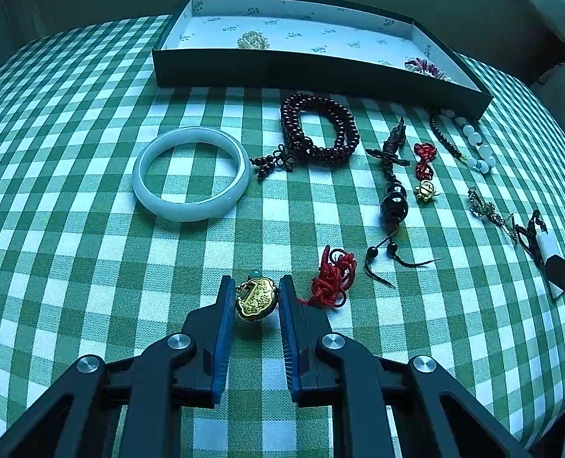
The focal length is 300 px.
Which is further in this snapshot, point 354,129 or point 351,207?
point 354,129

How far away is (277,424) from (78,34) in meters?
0.477

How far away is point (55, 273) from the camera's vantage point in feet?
0.400

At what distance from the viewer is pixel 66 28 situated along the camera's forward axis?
443 millimetres

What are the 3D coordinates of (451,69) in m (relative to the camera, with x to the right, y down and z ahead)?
(0.216, -0.192, 0.285)

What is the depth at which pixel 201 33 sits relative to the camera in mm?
271

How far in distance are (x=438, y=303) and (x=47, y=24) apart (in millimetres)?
883

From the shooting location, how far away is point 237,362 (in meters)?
0.118

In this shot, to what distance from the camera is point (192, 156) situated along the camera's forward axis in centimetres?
17.4

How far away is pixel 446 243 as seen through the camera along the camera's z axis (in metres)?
0.166

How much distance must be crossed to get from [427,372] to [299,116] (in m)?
0.188

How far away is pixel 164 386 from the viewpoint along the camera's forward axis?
6.0 cm

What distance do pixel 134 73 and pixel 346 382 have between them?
11.06 inches

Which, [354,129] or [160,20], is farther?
[160,20]

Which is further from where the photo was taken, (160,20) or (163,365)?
(160,20)

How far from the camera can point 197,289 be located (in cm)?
13.3

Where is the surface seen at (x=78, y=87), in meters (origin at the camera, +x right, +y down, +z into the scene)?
(-0.188, -0.130, 0.204)

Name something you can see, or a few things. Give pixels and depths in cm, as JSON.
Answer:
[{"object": "dark tray", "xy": [305, 69], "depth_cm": 20.8}, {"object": "green checked tablecloth", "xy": [64, 238], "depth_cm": 13.2}]
